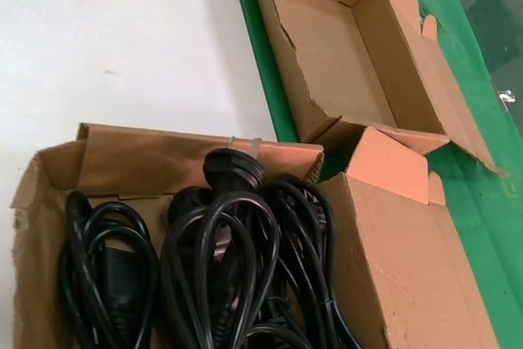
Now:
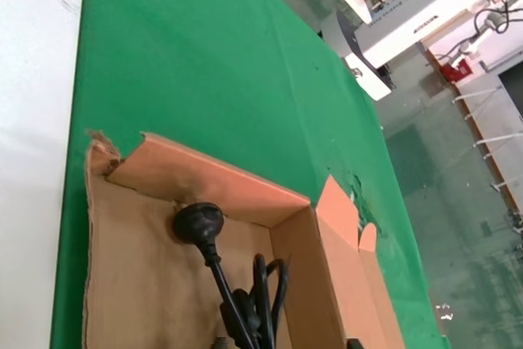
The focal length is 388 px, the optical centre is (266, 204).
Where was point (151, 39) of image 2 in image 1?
out of view
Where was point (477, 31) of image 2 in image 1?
out of view
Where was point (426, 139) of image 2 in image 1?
[509, 2]
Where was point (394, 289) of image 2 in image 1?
[456, 69]
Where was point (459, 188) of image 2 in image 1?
out of view
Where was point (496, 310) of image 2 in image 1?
out of view
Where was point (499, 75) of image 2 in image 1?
out of view
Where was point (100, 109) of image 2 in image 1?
out of view
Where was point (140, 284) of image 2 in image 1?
[282, 18]
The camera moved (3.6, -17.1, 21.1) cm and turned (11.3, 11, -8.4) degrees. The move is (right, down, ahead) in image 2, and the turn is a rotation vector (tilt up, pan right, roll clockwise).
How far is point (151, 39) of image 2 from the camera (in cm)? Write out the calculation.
Same point in image 1: out of view, so can't triangulate
Estimated depth ≈ 36.5 cm
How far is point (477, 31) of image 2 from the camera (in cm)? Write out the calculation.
Same point in image 1: out of view, so can't triangulate
Estimated depth ≈ 256.0 cm
